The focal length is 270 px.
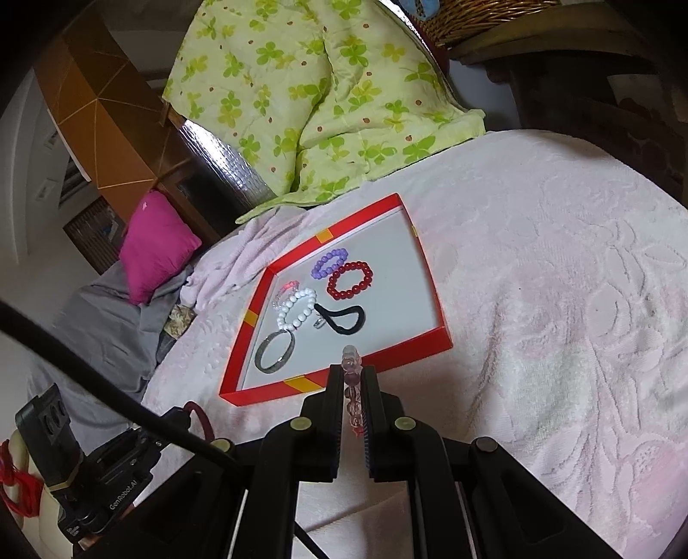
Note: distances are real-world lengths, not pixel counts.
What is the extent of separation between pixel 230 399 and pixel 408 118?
31.08 inches

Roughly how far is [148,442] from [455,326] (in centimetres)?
27.3

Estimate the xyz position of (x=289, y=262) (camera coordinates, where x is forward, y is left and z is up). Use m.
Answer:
(0.460, 0.106, 0.072)

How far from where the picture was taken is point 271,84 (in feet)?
2.034

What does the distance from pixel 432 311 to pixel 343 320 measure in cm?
9.8

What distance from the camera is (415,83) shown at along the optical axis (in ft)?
1.886

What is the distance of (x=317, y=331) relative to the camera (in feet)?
0.978

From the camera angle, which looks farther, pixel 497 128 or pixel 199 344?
pixel 497 128

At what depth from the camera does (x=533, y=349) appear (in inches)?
6.18

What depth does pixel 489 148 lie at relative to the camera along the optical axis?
15.78 inches

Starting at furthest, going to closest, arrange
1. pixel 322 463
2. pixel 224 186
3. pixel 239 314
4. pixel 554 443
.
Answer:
pixel 224 186
pixel 239 314
pixel 554 443
pixel 322 463

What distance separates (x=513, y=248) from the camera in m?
0.228

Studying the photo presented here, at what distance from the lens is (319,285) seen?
362 mm

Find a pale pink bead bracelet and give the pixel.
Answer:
(351, 366)

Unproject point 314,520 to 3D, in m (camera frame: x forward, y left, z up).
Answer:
(0.154, 0.027, -0.169)

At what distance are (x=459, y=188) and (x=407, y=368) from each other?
0.296 meters

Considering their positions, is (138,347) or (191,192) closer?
(138,347)

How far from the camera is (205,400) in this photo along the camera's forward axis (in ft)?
1.153
